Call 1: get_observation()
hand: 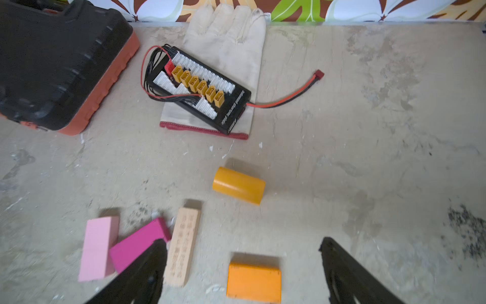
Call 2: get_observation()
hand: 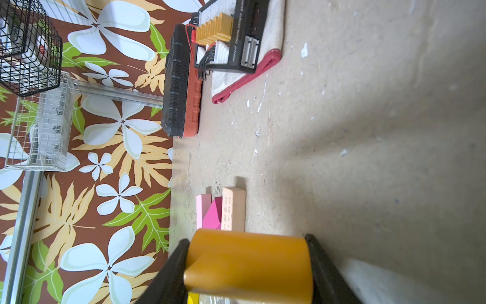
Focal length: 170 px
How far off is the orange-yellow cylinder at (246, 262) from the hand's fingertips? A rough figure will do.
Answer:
I estimate 19 mm.
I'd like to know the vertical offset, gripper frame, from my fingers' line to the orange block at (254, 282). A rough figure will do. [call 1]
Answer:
Approximately 113 mm down.
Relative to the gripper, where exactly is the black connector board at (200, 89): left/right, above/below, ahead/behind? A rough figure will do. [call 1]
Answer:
Approximately 56 mm to the left, 52 mm up and 188 mm forward.
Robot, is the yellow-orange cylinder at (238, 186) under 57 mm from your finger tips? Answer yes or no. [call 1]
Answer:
no
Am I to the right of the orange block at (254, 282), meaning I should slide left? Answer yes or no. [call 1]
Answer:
no
